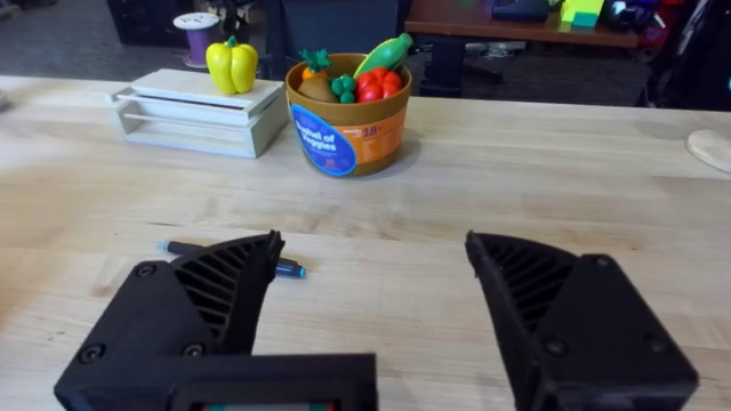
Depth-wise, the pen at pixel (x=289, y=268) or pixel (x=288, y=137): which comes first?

the pen at pixel (x=289, y=268)

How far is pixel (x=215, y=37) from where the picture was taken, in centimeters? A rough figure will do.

359 centimeters

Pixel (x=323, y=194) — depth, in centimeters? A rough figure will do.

44 centimeters

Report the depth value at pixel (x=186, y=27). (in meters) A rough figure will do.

3.43 meters

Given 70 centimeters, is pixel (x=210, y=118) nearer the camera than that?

yes

